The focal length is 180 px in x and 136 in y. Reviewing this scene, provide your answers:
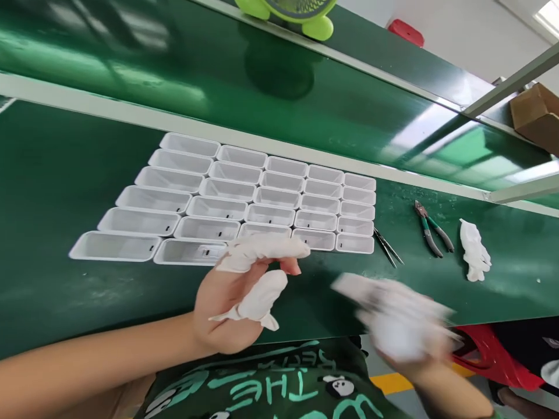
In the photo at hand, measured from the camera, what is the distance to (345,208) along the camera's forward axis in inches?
12.37

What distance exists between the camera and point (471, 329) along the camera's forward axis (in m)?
0.55

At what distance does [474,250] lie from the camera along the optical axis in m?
0.27

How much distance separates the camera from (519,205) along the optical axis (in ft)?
1.18

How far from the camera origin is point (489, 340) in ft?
1.68

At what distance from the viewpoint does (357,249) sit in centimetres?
27.0

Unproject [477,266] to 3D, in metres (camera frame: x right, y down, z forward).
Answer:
(0.384, 0.151, 0.258)

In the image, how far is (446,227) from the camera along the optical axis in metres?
0.30

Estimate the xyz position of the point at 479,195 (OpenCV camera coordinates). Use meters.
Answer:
(0.516, -0.053, 0.344)

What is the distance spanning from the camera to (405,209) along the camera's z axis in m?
0.31

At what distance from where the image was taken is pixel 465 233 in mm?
286
